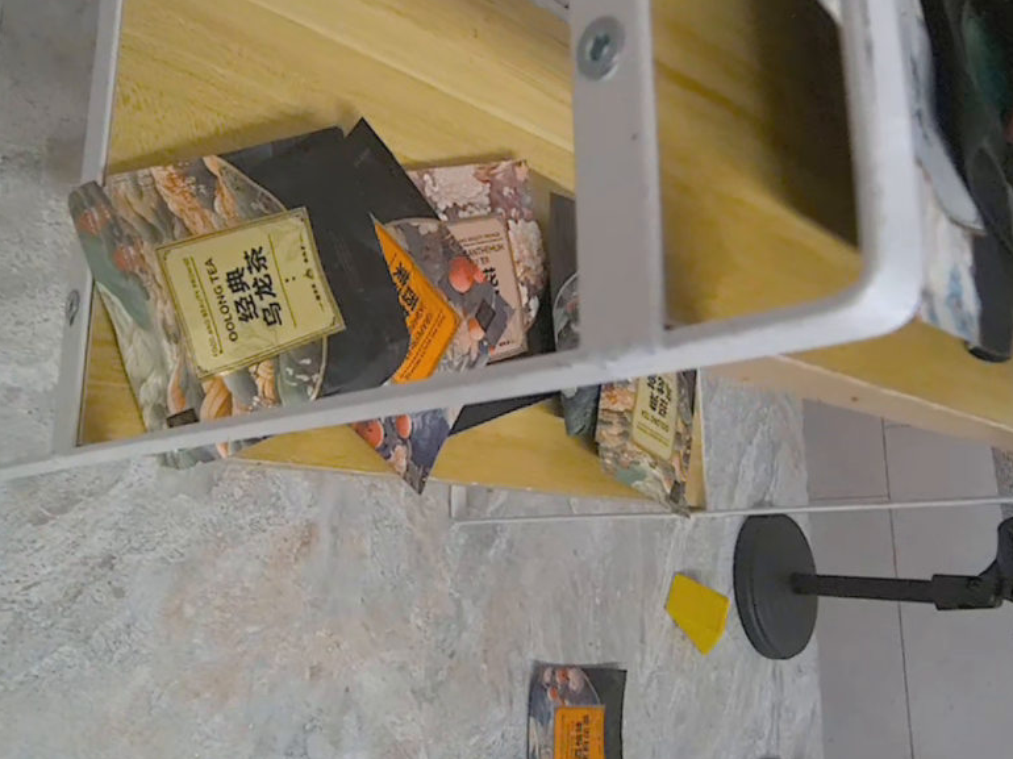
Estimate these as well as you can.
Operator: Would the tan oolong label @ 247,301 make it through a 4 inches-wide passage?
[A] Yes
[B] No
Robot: A
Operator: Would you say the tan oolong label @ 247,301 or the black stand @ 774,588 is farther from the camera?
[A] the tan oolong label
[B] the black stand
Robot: B
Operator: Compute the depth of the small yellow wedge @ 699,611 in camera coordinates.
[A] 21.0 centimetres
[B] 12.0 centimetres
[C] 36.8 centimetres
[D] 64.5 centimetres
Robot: D
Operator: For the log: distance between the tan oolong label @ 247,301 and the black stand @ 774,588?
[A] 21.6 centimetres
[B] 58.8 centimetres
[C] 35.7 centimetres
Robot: B
